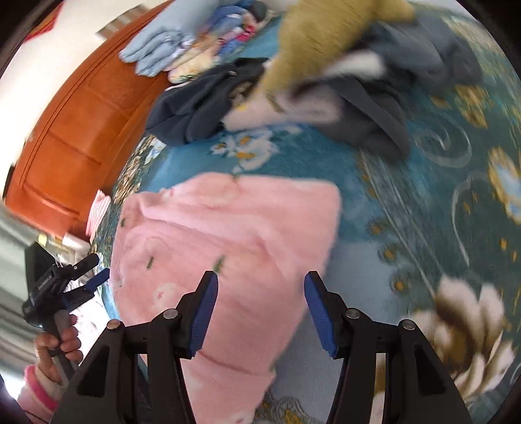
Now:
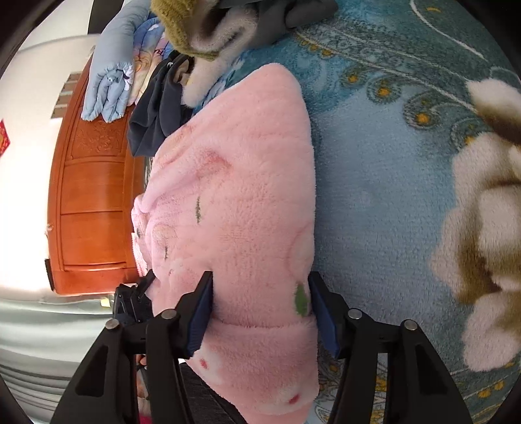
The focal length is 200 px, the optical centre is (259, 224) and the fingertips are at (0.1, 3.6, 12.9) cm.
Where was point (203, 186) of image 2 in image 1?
[233, 250]
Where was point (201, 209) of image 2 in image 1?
[225, 269]
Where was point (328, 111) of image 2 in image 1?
[346, 241]
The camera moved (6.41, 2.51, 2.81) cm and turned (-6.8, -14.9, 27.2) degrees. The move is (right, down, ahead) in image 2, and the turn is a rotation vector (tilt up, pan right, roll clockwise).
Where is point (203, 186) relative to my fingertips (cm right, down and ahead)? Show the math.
Match in image 1: (233, 250)
Lens distortion: small
With the camera's turn undone = (233, 250) rotated by (6.8, 14.9, -27.2) degrees = (293, 224)
Disparity in x = 293 - 203 = 90 px
Pixels from centre = 293 - 259 = 34 px
Depth = (focal length · move right - pixels from centre · move ahead) / disparity = (200 · 6.41 - 34 · 2.81) / 90 = (1282 - 95.54) / 90 = 1186.46 / 90 = 13.2 cm
Right of the camera ≈ -3.9 cm
Down from the camera ≈ -2.6 cm
Offset = (right, down, depth) - fingertips = (-3.9, -2.6, 13.2) - (0.1, 3.6, 12.9) = (-4.0, -6.2, 0.3) cm
If I closed now, would that point be between the fingertips? no
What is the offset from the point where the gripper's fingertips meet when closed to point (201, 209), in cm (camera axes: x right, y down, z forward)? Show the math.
Match in image 1: (225, 269)
Lens distortion: small
With the camera's turn undone = (225, 269) rotated by (6.8, 14.9, -27.2) degrees = (294, 244)
Disparity in x = 294 - 201 = 93 px
Pixels from centre = 294 - 259 = 35 px
Depth = (focal length · move right - pixels from centre · move ahead) / disparity = (200 · 6.41 - 35 · 2.81) / 93 = (1282 - 98.35) / 93 = 1183.65 / 93 = 12.7 cm
Right of the camera = (x - centre x) · depth / focal length = (201 - 259) · 12.7 / 200 = -3.7 cm
Down from the camera = (y - centre y) · depth / focal length = (209 - 224) · 12.7 / 200 = -1.0 cm
Offset = (right, down, depth) - fingertips = (-3.7, -1.0, 12.7) - (0.1, 3.6, 12.9) = (-3.8, -4.6, -0.2) cm
If I closed now, would that point be between the fingertips? no
